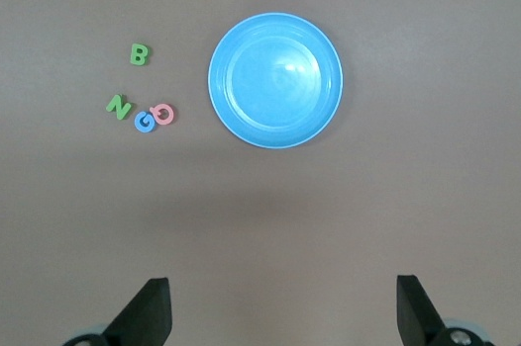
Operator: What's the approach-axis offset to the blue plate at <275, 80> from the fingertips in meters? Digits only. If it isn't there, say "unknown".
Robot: 0.435
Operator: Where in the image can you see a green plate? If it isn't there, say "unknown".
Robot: unknown
